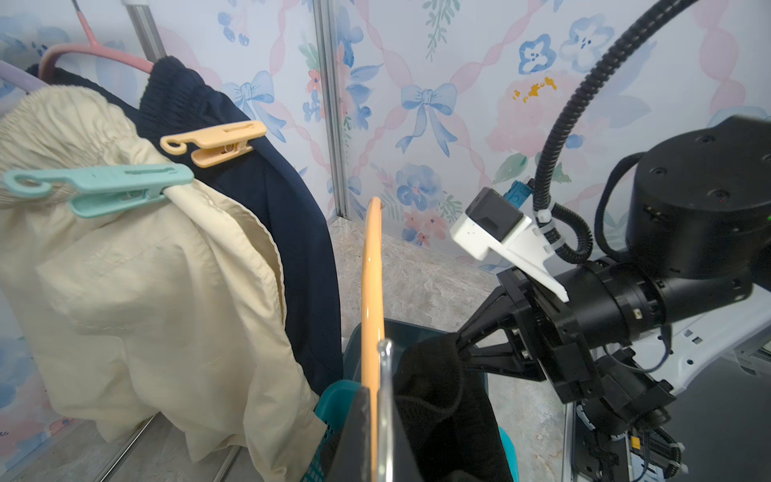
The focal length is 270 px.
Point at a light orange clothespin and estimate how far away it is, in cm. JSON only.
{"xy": [221, 141], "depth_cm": 19.0}
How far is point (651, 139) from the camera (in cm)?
47.8
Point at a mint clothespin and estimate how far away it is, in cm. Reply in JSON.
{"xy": [113, 188], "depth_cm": 14.1}
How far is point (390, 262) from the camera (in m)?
0.760
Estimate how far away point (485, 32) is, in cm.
52.4
